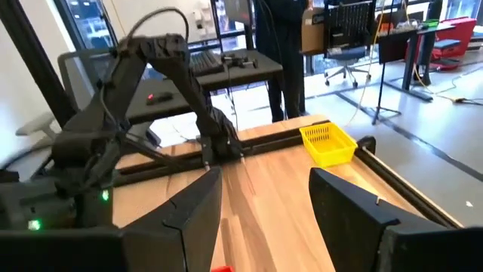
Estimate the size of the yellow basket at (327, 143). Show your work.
Actual span: about 12.6 cm
Opposite edges: (307, 149), (352, 139)
Apparent span = sqrt((352 - 307)^2 + (149 - 139)^2) = 46 px
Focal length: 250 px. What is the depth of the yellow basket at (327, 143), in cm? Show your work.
Depth = focal length * actual span / apparent span = 250 * 12.6 / 46 = 68.5 cm
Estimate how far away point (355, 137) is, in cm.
232.2
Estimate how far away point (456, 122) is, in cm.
229.6
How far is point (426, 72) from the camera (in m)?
3.10
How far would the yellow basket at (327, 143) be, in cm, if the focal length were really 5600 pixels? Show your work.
Depth = focal length * actual span / apparent span = 5600 * 12.6 / 46 = 1533.9 cm
